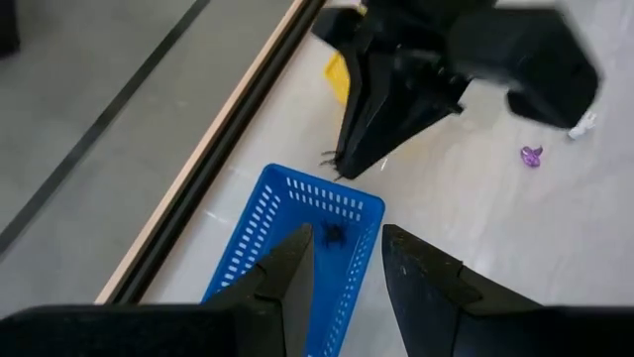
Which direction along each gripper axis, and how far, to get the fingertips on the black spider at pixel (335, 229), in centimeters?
0.5 centimeters to the right / 9.8 centimeters down / 18.7 centimeters forward
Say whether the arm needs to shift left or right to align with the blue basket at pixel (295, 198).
Left
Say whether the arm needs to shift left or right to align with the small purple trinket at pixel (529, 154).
Right
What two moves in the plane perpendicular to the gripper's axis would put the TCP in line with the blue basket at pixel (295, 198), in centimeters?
3.5 centimeters to the left / 7.2 centimeters down
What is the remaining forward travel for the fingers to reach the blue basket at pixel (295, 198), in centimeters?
20.5 centimeters
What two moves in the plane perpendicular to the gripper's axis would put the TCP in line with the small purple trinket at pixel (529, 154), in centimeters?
20.8 centimeters to the right / 3.1 centimeters down
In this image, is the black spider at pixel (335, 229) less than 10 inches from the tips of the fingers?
Yes
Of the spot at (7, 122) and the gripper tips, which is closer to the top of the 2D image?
The spot at (7, 122)
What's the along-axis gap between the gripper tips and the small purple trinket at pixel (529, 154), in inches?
8.9 inches
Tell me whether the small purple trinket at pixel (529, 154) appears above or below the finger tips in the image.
Above
